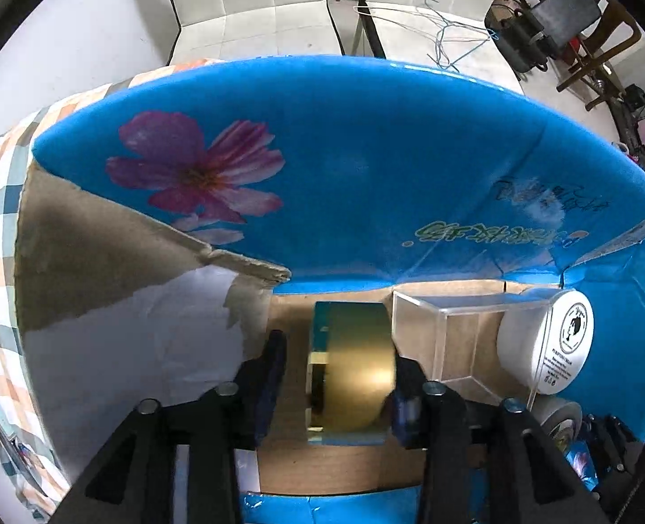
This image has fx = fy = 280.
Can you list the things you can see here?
I can see black gripper fingers, a blue box with a flower on it, a gold and teal round item, a clear plastic container, a white round item with a printed label, a checked cloth, chairs and some cables.
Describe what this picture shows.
A black gripper reaches into an open blue box holding a gold and teal round item, a clear plastic container and a white round item, with a checked cloth and chairs around it.
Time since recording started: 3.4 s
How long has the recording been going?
The recording has been going for 3.4 s.
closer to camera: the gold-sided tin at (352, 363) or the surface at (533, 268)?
The closer one is the gold-sided tin at (352, 363).
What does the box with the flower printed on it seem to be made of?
It seems to be made of cardboard with a glossy blue printed surface.
